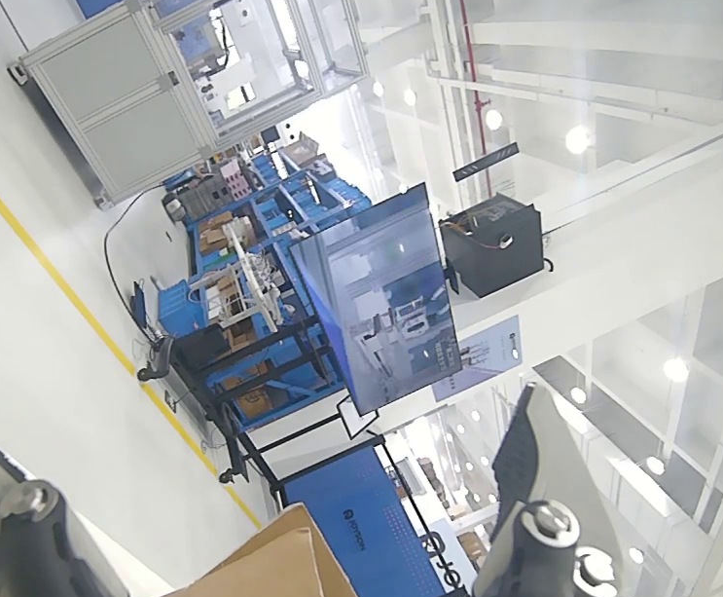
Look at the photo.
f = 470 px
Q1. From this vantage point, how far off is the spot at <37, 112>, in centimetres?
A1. 252.2 cm.

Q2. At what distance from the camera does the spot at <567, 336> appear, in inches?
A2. 141.9 in.

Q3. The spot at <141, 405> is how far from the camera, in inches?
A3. 91.6 in.

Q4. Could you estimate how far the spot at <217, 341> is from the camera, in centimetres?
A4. 303.8 cm.

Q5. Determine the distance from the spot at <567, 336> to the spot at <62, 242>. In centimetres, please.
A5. 337.0 cm.

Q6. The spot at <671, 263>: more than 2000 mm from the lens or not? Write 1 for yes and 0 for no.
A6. 1

